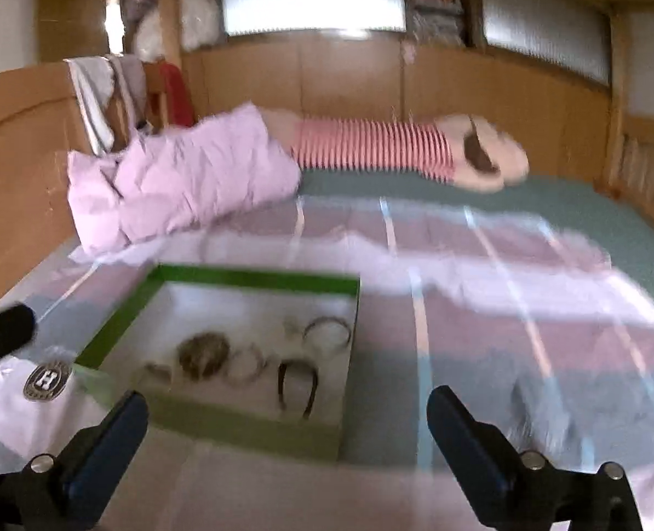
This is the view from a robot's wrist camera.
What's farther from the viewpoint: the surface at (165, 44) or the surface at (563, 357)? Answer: The surface at (165, 44).
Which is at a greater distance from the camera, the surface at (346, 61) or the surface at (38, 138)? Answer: The surface at (346, 61).
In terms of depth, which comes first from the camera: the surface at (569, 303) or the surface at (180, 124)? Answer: The surface at (569, 303).
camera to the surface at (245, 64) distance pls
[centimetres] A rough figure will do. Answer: 111cm.
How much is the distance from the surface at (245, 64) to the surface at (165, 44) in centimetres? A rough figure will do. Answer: 34cm.
